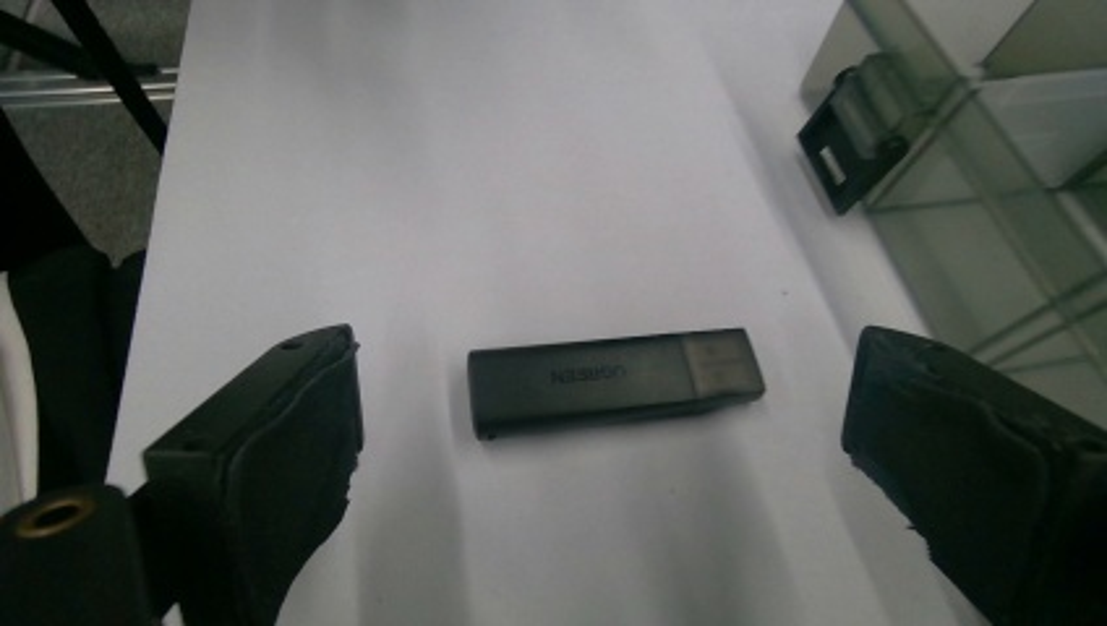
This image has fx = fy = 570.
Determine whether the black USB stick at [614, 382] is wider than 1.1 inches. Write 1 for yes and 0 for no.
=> 0
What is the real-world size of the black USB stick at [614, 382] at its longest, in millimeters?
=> 60 millimeters
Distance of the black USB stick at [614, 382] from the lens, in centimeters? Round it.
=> 12 centimeters
